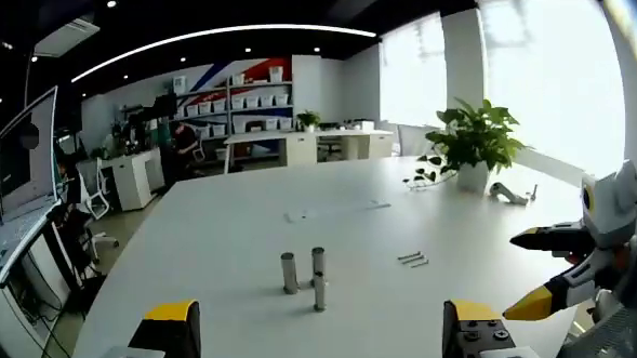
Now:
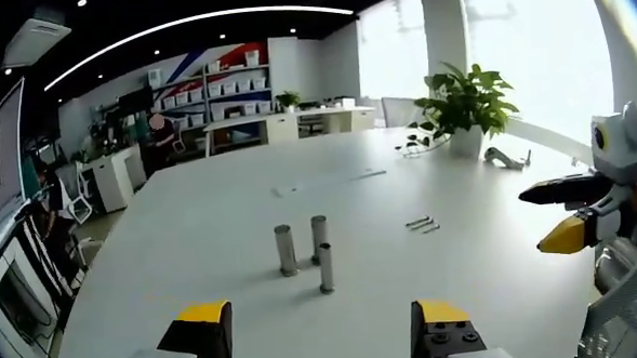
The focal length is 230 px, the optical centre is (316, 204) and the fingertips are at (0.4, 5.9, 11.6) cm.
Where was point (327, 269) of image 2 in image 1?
[320, 293]
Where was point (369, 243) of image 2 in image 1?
[363, 272]
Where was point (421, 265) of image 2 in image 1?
[406, 295]
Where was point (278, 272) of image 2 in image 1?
[281, 290]
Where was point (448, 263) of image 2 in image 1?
[431, 295]
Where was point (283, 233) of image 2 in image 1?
[288, 259]
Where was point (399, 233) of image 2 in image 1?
[393, 264]
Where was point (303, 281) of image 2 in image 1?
[301, 299]
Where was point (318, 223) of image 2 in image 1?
[317, 254]
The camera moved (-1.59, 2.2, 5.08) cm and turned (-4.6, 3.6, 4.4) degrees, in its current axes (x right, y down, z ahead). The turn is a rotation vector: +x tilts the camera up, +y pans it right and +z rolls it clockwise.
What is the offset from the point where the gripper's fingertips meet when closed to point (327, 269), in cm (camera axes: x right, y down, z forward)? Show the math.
Match in image 1: (320, 293)
Lens distortion: small
With the camera's turn undone = (320, 293) rotated by (4.6, -3.6, -4.4) degrees = (312, 272)
Parallax in x = 312 - 327 = -15 px
Pixels from centre = 312 - 316 = -4 px
Depth = (focal length * move right - pixels from centre * move ahead) / parallax = (230 * (-1.59) - (-4) * 5.08) / (-15) = (-365.7 - (-20.32)) / (-15) = -345.38 / (-15) = 23.0 cm
Right of the camera: about 1.2 cm
Down from the camera: about 6.8 cm
From the fingertips = (right, down, depth) - fingertips = (1.2, 6.8, 23.0) - (0.4, 5.9, 11.6) = (0.8, 0.9, 11.4) cm
Between the fingers? no
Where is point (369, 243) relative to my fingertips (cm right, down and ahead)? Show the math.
Match in image 1: (363, 272)
Lens distortion: small
With the camera's turn undone = (363, 272) rotated by (4.6, -3.6, -4.4) degrees = (352, 249)
Parallax in x = 352 - 369 = -17 px
Pixels from centre = 352 - 316 = 36 px
Depth = (focal length * move right - pixels from centre * move ahead) / parallax = (230 * (-1.59) - 36 * 5.08) / (-17) = (-365.7 - 182.88) / (-17) = -548.58 / (-17) = 32.3 cm
Right of the camera: about 7.7 cm
Down from the camera: about 5.7 cm
From the fingertips = (right, down, depth) - fingertips = (7.7, 5.7, 32.3) - (0.4, 5.9, 11.6) = (7.3, -0.2, 20.7) cm
Between the fingers? no
